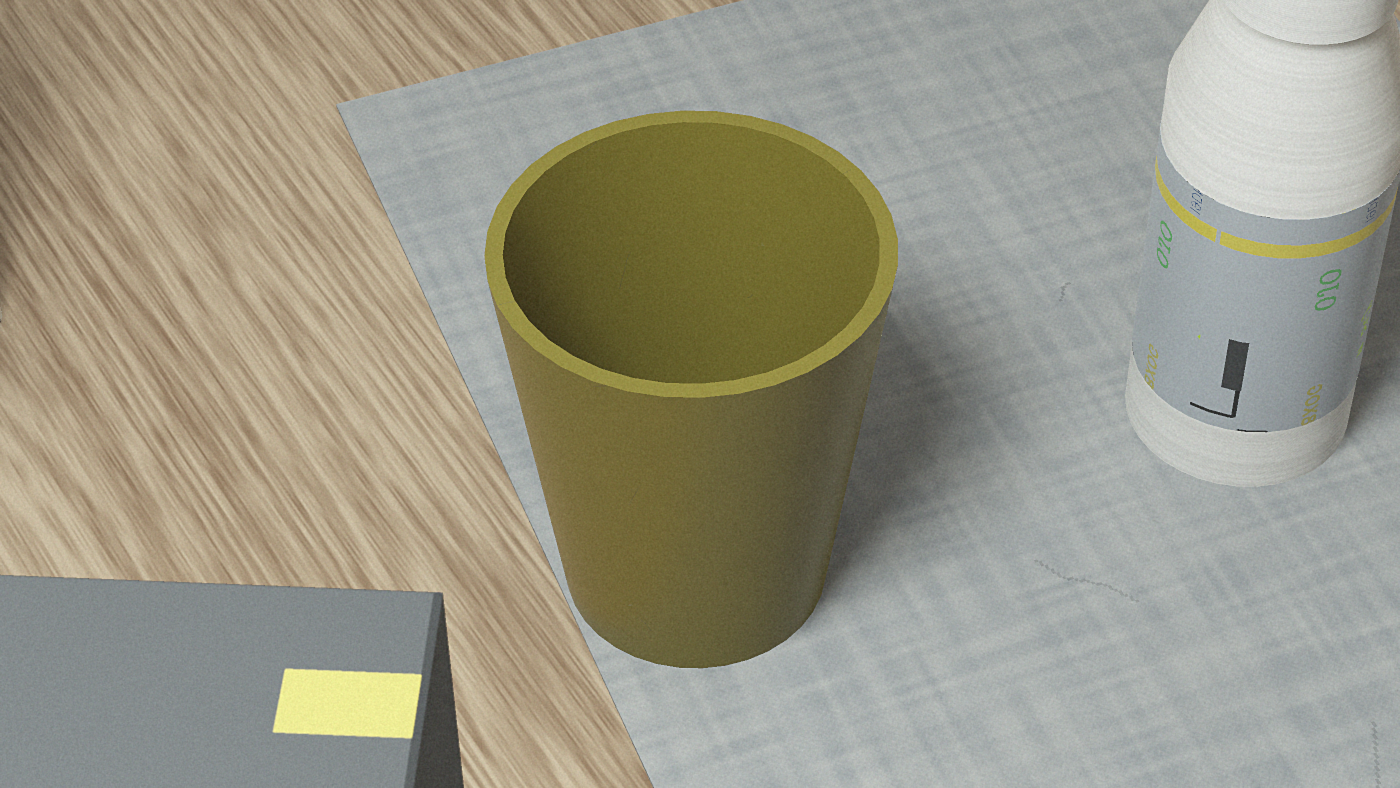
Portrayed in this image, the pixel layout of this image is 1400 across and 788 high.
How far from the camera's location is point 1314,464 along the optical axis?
1.884ft

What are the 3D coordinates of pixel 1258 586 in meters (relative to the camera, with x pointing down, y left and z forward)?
(0.035, -0.101, 0.556)

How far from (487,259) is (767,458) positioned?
0.056m

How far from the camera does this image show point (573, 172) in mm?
521

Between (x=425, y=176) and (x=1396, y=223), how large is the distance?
7.78 inches

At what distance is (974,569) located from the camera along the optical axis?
559mm

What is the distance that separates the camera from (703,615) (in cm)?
53.0

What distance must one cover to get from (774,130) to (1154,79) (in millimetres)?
157

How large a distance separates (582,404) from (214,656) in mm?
188

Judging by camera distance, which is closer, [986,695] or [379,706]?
[379,706]

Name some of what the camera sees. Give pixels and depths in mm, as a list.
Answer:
- cup [693,298]: 547 mm

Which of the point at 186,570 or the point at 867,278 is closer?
the point at 867,278

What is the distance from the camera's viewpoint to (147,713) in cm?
30.1

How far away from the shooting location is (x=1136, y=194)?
62.8cm

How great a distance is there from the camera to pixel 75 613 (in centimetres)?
30.9

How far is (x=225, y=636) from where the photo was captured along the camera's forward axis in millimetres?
307

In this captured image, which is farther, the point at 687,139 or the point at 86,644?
the point at 687,139

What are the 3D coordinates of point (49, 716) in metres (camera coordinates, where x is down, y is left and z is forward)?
(0.031, 0.063, 0.300)
